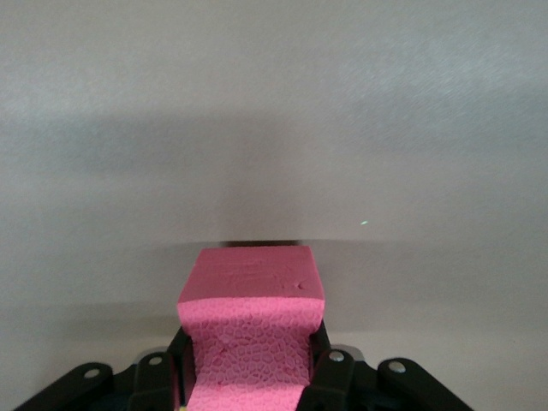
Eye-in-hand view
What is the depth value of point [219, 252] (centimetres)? 17 cm
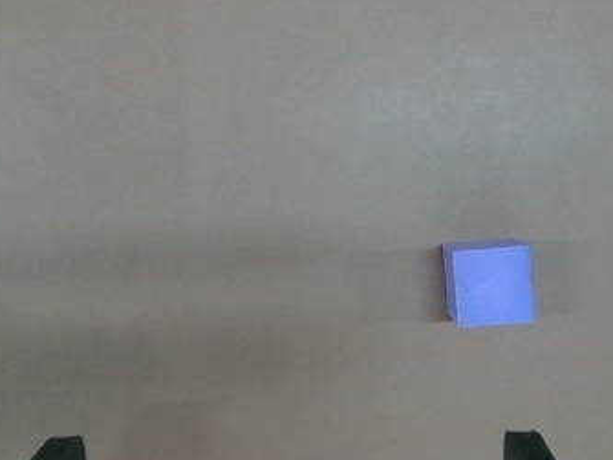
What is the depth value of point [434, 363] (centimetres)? 61 cm
